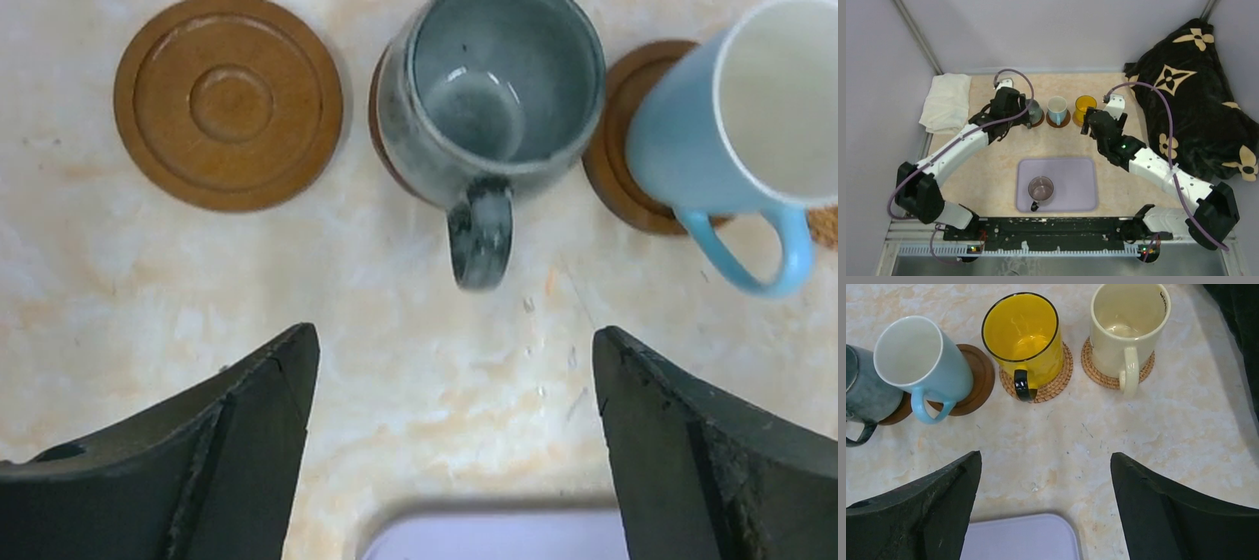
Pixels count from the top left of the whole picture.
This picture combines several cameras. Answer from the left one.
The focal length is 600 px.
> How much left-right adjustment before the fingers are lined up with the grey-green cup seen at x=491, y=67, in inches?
0.7 in to the right
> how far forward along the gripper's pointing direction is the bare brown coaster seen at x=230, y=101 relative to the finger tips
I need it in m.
0.171 m
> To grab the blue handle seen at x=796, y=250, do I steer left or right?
right
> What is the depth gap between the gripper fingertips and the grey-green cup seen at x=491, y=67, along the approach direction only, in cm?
19.4 cm
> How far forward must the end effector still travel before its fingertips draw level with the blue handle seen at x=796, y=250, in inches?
2.9 in
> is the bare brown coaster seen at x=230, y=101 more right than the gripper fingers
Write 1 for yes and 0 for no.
0
